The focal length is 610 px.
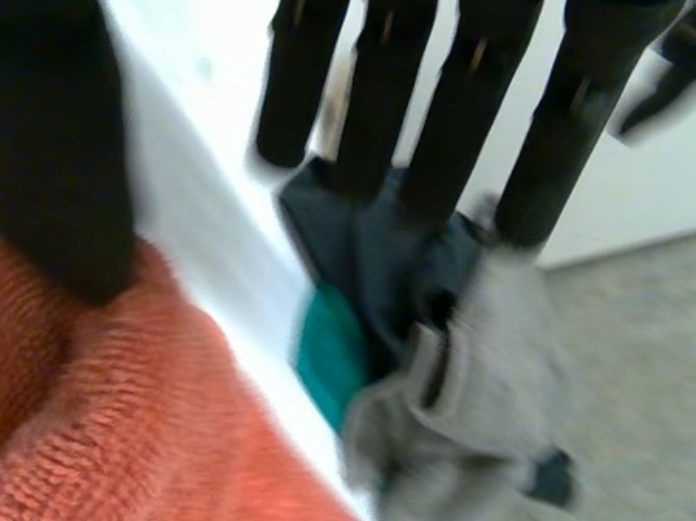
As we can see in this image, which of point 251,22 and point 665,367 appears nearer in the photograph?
point 251,22

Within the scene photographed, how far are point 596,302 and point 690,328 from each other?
0.118 meters

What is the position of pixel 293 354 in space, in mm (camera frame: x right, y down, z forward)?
(-36, 62, 398)

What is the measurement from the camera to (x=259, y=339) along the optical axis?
361 millimetres

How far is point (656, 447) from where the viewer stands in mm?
691

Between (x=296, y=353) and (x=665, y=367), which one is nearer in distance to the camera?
(x=296, y=353)

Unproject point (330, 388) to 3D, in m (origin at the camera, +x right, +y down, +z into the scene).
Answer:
(-0.013, 0.089, 0.420)

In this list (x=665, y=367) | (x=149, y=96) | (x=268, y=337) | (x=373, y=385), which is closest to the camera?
(x=149, y=96)

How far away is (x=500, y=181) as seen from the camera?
0.783m

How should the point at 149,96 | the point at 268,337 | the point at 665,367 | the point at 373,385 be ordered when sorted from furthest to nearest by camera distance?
the point at 665,367 > the point at 373,385 > the point at 268,337 > the point at 149,96

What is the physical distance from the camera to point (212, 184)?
360 mm

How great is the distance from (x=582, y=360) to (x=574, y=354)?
14mm

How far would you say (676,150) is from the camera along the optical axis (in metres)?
0.754

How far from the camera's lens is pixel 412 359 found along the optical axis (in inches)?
16.17

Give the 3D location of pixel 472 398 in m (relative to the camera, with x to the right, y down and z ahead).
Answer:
(0.079, 0.088, 0.391)

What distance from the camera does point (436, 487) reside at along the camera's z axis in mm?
441

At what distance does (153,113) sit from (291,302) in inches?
6.33

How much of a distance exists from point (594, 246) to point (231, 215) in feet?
2.130

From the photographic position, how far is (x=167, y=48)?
352 millimetres

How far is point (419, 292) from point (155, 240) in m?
0.192

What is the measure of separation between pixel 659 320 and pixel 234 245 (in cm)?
64.0

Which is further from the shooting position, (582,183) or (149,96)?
(582,183)

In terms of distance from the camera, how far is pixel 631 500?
662 millimetres
